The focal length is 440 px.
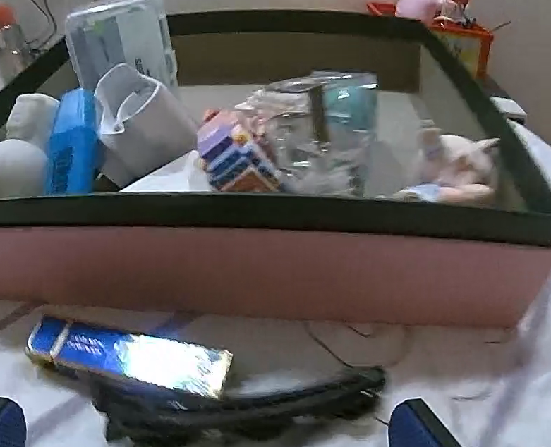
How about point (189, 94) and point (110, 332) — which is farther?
point (189, 94)

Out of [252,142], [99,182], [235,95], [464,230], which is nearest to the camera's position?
[464,230]

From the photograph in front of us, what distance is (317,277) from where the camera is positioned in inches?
5.96

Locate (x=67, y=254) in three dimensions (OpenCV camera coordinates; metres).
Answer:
(-0.078, 0.010, 0.150)

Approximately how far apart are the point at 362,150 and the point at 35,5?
52.48 inches

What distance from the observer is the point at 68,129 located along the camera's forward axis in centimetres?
19.2

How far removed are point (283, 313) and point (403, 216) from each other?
6.2cm

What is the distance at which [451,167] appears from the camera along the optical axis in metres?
0.168

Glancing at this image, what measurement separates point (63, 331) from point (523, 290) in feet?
0.590

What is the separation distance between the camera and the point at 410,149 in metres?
0.259

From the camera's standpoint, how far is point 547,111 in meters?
1.408

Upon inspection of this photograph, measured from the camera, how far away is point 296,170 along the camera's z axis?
0.593ft

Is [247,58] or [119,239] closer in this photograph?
[119,239]

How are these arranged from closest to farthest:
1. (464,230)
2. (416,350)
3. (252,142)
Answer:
(464,230), (416,350), (252,142)

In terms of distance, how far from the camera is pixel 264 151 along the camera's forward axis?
180 millimetres

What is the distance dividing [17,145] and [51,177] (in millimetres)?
34

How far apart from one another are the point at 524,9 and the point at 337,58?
1320 millimetres

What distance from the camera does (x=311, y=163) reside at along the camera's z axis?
0.595 feet

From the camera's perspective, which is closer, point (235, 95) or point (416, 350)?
point (416, 350)

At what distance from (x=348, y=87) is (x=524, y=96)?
154.5 cm

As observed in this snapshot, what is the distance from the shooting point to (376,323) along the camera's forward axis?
0.166 meters

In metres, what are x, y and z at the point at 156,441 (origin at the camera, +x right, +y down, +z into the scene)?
(-0.038, 0.072, 0.127)

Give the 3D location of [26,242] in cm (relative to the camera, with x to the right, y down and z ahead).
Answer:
(-9.5, 0.5, 14.7)
